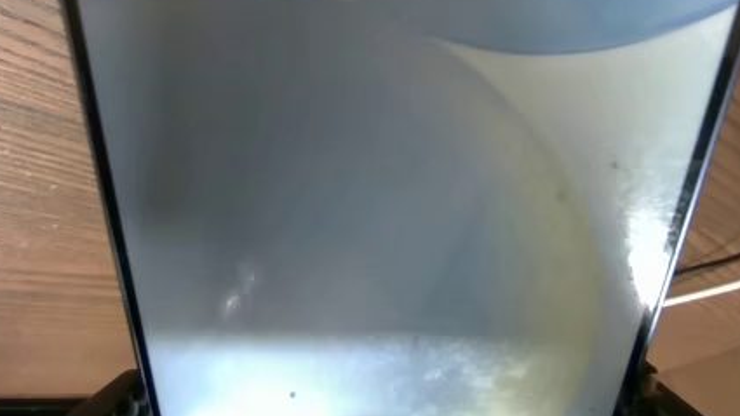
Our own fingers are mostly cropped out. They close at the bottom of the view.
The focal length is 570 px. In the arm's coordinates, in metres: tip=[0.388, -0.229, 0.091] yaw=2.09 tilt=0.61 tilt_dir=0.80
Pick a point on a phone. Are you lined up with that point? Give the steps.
Phone: pixel (406, 73)
Going straight down, the gripper lands at: (361, 404)
Gap right in the picture ≈ 0.011 m
Gap up in the picture ≈ 0.047 m
Picture right, in the arm's axes = (cos(yaw), sin(yaw)) = (cos(2.09), sin(2.09)) = (-0.496, 0.868)
Picture up, in the arm's axes = (-sin(yaw), cos(yaw)) = (-0.868, -0.496)
Move = gap right · picture right + gap up · picture up = 0.011 · (-0.496, 0.868) + 0.047 · (-0.868, -0.496) = (-0.046, -0.014) m
Goal = tip + move = (0.388, -0.229) + (-0.046, -0.014) = (0.342, -0.243) m
Length of the move = √((-0.046)² + (-0.014)²) = 0.048 m
Lined up (within 0.02 m)? 0.048 ≥ 0.02, so no
